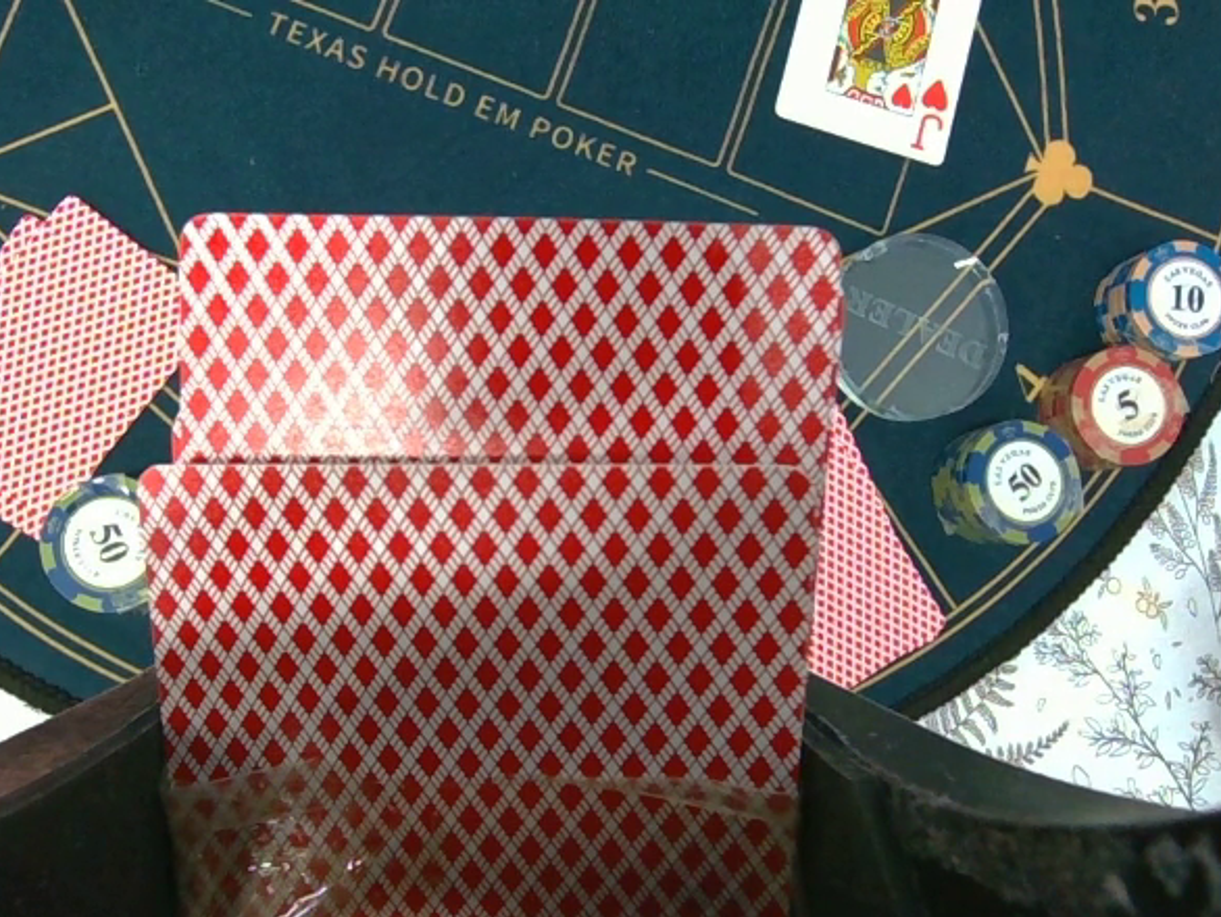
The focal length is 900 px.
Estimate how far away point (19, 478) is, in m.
0.28
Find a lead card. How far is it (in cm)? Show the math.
Location: (880, 51)
Endpoints: (792, 45), (960, 84)
Size in the image = sqrt((960 - 792)^2 + (84 - 45)^2) = 172 px
True size: about 6.2 cm
Distance = focal length * true size / size in the image = 900 * 6.2 / 172 = 32.4 cm
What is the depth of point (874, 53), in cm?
31.5
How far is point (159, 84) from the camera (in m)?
0.30
